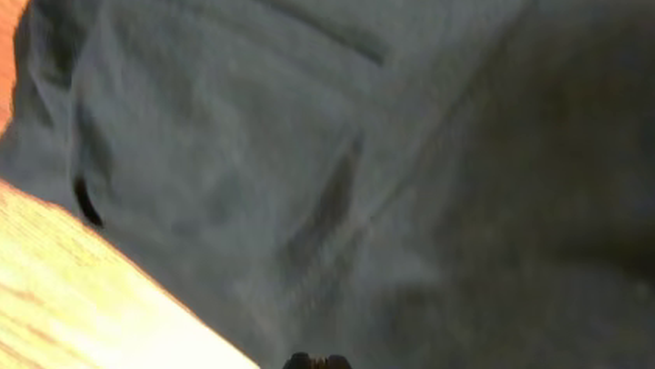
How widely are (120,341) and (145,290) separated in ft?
0.117

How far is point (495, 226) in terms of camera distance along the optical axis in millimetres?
160

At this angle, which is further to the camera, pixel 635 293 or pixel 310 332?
pixel 310 332

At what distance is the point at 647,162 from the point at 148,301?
0.667 ft

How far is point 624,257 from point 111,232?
20.4 cm

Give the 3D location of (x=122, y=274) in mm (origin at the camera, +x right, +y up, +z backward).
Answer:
(-98, -43, -236)

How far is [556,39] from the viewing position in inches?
5.76

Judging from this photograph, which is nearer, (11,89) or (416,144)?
(416,144)

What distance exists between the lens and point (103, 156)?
0.223 meters

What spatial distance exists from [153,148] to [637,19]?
0.176m

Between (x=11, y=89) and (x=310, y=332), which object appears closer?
(x=310, y=332)

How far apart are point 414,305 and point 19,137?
0.209 meters

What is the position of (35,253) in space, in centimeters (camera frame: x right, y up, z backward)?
(-15.5, -3.6, -26.2)

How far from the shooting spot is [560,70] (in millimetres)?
147

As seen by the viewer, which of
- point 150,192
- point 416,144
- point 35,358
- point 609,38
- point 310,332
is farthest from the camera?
point 35,358

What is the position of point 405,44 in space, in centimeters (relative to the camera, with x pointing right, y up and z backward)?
(2.5, 4.5, -16.4)

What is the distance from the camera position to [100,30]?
8.53 inches

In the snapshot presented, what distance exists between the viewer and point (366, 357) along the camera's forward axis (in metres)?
0.185

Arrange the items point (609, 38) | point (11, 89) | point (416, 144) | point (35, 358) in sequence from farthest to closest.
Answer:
point (35, 358)
point (11, 89)
point (416, 144)
point (609, 38)

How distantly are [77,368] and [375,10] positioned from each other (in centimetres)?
23.5

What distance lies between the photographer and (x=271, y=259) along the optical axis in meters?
0.198

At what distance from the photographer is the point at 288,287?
19.7 cm

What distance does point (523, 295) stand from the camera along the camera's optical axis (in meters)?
0.159
